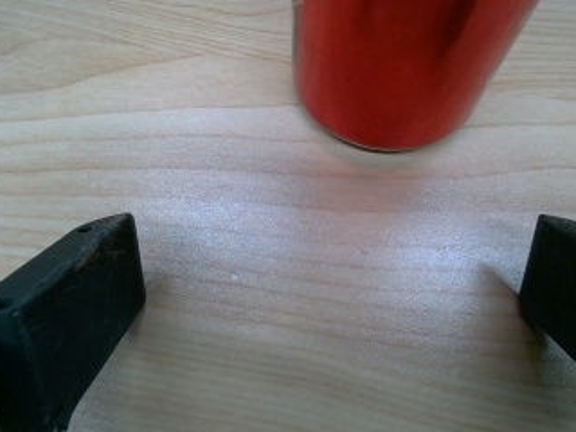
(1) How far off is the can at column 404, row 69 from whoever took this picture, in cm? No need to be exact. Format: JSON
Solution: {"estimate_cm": 9}
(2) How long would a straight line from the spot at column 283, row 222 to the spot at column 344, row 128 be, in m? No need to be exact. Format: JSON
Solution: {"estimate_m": 0.03}
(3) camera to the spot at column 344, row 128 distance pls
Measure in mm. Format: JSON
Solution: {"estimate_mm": 107}
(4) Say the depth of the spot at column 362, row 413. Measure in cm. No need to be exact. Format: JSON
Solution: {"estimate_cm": 9}
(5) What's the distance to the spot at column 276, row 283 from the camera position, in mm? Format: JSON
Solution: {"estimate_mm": 98}
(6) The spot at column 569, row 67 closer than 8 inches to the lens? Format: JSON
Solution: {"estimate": true}
